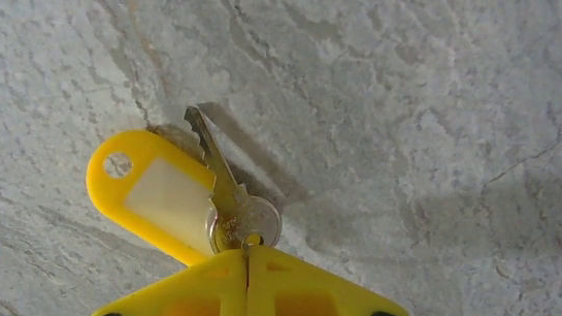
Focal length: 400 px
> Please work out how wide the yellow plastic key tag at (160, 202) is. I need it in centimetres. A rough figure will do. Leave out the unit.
3
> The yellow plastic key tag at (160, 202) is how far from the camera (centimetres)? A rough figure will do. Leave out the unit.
10
